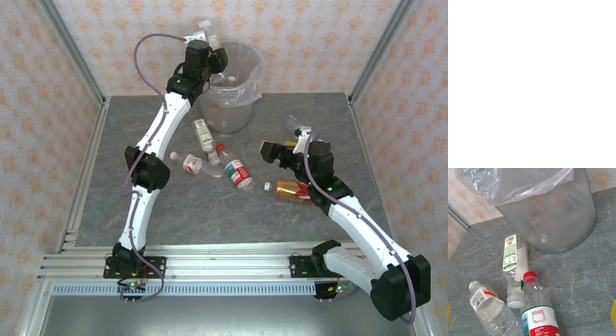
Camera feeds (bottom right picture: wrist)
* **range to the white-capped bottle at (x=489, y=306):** 36.6 cm
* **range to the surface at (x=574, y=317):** 31.9 cm
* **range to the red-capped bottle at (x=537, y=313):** 29.8 cm
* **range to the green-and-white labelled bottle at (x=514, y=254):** 42.3 cm
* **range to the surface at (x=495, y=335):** 31.9 cm
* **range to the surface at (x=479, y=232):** 75.7 cm
